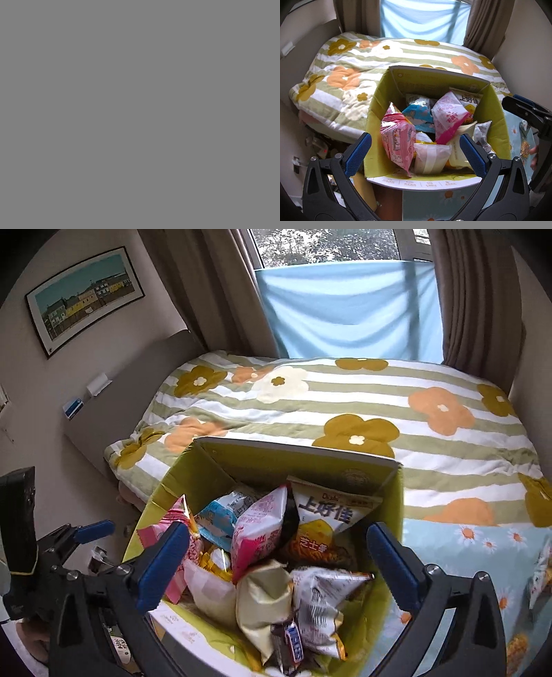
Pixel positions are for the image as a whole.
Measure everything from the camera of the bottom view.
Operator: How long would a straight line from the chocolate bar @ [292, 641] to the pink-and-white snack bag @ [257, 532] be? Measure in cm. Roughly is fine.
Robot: About 12 cm
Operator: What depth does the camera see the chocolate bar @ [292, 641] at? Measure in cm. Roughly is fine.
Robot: About 15 cm
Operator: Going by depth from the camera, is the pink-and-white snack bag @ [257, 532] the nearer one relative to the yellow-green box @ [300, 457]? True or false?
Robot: True
